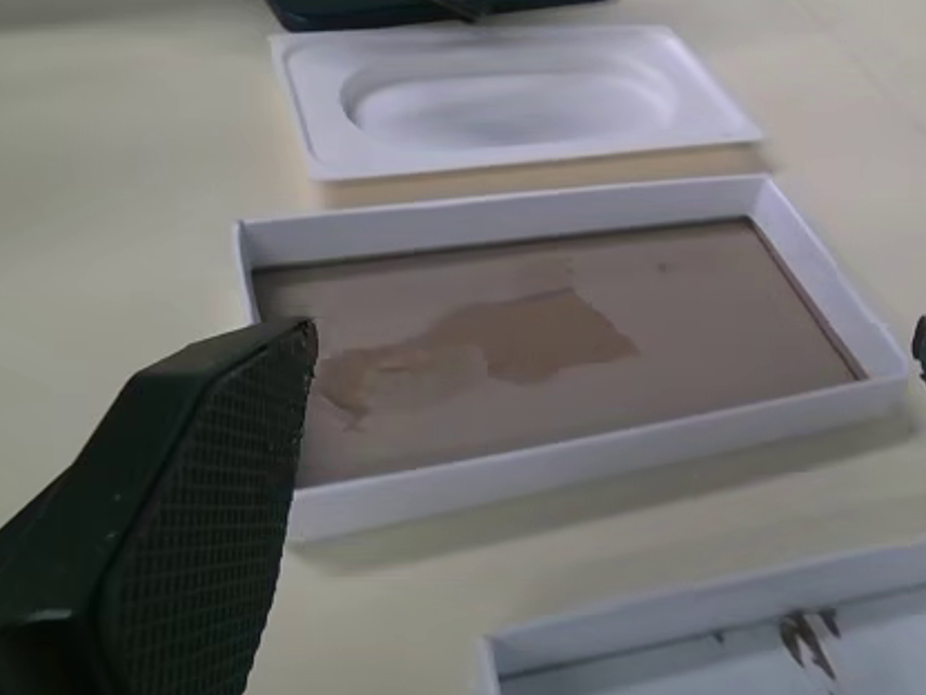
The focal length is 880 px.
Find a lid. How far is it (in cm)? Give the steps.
Pixel: (430, 99)
Edge pixels: (293, 109), (713, 79)
Size in the image = √((713 - 293)² + (109 - 79)²) = 421 px
Physical size ≈ 17.3 cm
Distance from the camera = focal length × physical size / size in the image = 880 × 17.3 / 421 = 36.2 cm
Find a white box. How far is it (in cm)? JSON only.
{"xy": [504, 219], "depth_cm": 28.3}
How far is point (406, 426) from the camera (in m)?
0.232
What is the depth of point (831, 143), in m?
0.354
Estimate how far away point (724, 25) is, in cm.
41.7
